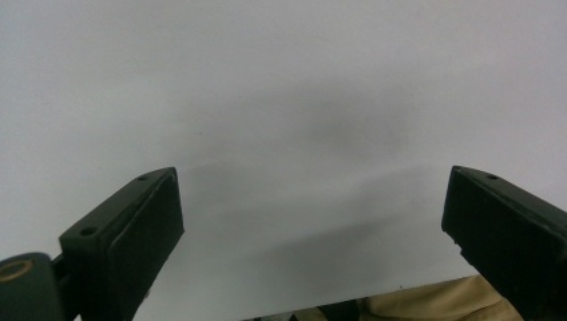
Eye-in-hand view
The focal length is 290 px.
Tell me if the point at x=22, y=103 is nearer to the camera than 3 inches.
no
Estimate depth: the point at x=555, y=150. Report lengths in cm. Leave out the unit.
13.8
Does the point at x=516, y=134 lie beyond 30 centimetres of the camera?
no
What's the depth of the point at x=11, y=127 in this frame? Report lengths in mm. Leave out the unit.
113
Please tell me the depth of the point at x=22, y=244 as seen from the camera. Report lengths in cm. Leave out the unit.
12.5
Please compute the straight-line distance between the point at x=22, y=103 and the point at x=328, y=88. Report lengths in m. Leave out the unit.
0.120
